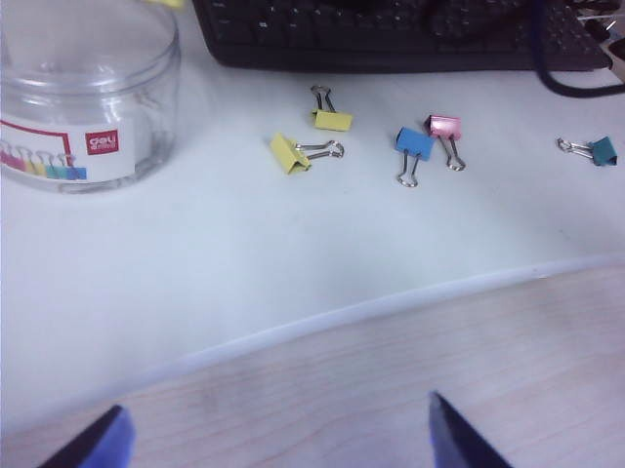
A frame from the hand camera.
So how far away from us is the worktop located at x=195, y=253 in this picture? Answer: Roughly 22.2 cm.
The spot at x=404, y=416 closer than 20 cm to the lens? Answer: no
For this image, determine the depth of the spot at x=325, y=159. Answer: The camera is 29.0 cm from the spot at x=325, y=159.
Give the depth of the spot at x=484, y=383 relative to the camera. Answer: Looks like 29.1 cm.
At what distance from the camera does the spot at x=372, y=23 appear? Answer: I'd say 36.8 cm.
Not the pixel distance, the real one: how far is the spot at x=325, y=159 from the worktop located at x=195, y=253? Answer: ~11.2 cm
